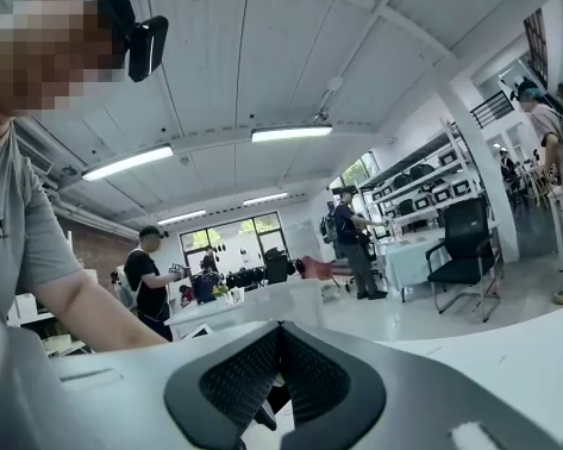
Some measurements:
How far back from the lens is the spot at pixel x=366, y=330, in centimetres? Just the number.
165.4
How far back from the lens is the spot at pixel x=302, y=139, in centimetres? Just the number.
314.7
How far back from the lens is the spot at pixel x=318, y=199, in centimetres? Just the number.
548.3
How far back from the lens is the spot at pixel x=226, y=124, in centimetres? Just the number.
228.2
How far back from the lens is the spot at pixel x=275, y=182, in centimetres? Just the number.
447.3
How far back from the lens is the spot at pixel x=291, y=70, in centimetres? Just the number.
169.5
